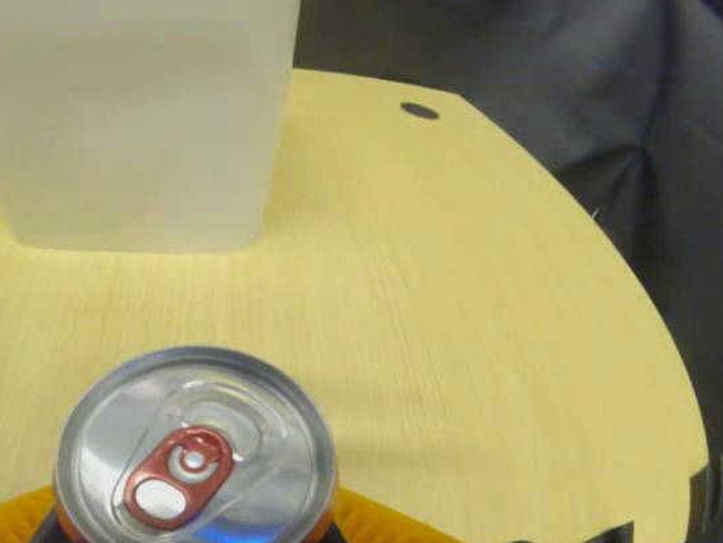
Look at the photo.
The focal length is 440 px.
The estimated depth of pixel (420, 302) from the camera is 27.0 centimetres.
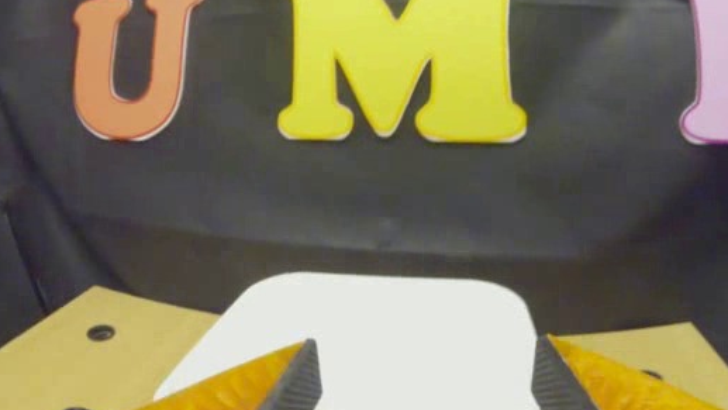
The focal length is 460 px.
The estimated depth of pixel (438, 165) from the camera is 58.0 centimetres.
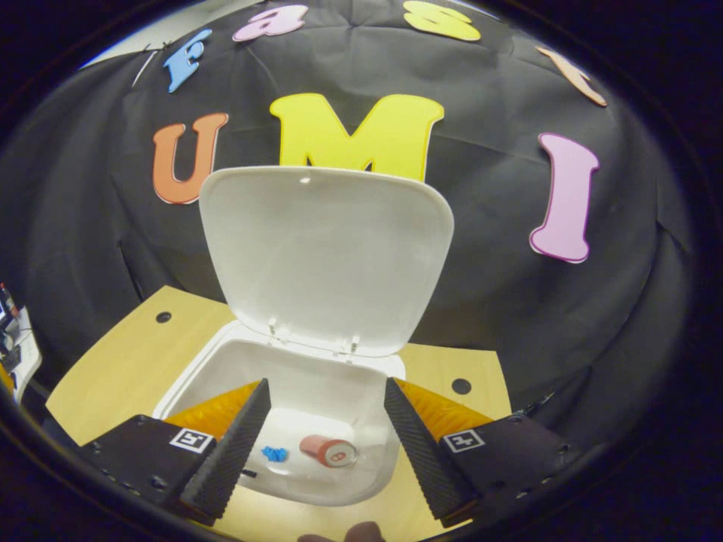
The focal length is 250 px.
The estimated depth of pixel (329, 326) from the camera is 21.5 centimetres.
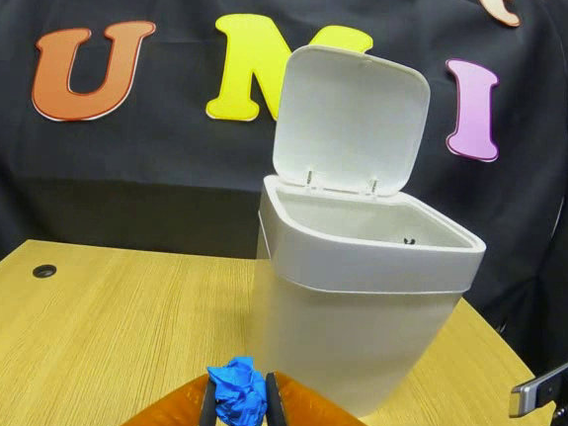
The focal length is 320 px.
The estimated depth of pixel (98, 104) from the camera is 51.2 centimetres.
